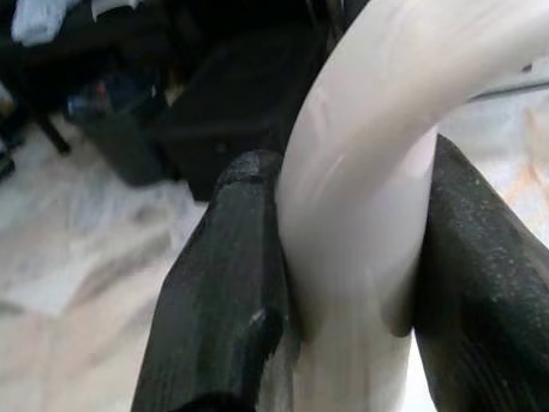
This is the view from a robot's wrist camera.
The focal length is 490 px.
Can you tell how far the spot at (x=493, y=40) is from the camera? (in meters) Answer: The camera is 0.079 meters from the spot at (x=493, y=40).
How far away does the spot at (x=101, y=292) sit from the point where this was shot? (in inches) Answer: Somewhere near 44.4 inches.
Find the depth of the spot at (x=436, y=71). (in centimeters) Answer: 8.4 centimeters from the camera.
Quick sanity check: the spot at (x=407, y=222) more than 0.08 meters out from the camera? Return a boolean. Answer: false
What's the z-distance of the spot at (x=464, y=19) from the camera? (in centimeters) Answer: Maybe 8.0 centimeters.
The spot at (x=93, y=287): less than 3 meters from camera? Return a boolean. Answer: true
